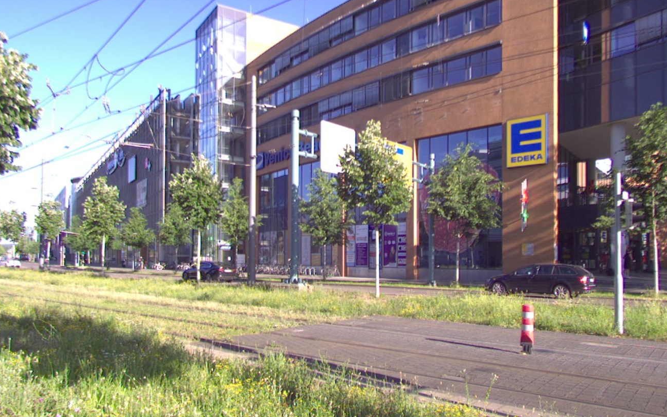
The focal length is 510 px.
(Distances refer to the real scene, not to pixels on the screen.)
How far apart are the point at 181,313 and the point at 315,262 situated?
31885mm

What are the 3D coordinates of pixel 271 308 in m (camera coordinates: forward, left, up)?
(16.97, 2.10, -3.28)

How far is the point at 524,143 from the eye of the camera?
33186 mm

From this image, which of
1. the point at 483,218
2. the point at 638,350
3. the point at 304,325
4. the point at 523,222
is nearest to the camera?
the point at 638,350

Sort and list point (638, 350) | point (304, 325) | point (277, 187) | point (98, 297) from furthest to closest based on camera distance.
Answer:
point (277, 187)
point (98, 297)
point (304, 325)
point (638, 350)

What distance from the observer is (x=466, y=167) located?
95.3 ft

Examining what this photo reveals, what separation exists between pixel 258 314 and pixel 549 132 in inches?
983

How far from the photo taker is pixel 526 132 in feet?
109

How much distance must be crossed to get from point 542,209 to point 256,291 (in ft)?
65.3

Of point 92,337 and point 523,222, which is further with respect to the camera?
point 523,222

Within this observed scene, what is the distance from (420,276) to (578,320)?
2573 cm

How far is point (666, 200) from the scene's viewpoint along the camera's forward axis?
22.9m

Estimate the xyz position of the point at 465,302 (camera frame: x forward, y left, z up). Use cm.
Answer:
(1525, -395, -274)

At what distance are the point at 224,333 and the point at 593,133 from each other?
32647 mm

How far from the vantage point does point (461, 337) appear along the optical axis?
10.7 m

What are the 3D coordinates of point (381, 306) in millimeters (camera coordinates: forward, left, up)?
(15536, -1463, -2929)

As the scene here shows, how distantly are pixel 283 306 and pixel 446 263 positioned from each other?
25.9 metres

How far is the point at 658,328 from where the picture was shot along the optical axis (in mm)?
10813

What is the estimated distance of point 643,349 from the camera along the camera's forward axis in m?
9.32

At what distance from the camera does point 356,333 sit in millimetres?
10980

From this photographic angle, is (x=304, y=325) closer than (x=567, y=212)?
Yes

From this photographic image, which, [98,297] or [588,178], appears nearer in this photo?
[98,297]

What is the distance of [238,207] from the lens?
4220 cm
